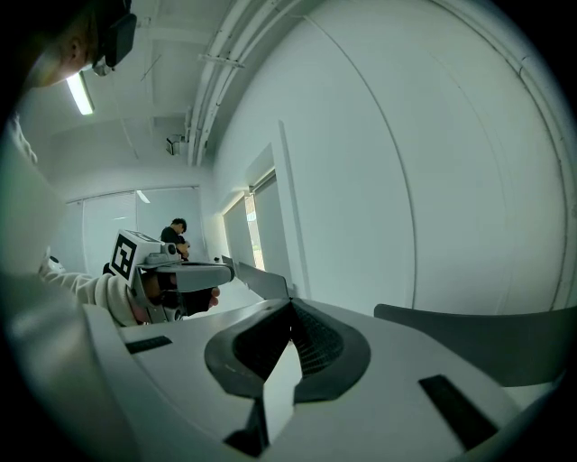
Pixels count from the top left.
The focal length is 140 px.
Query: Need the farther of point x=209, y=201 and point x=251, y=260 from the camera.
Result: point x=209, y=201
Query: Is the person at x=176, y=236 nearer the camera than point x=330, y=108, or is it the reverse?
Result: point x=330, y=108
Query: Is point x=199, y=246 farther from the camera than point x=252, y=187, or is it the other way around?
Result: point x=199, y=246
Query: Say the depth of point x=389, y=123. Use centimetres.
Result: 29
Query: Work out how far point x=207, y=176 is from the camera's viewpoint. Use centimetres.
Result: 230
Query: Distance between the person at x=176, y=236 and point x=209, y=201 please
Use centimetres.
Result: 119
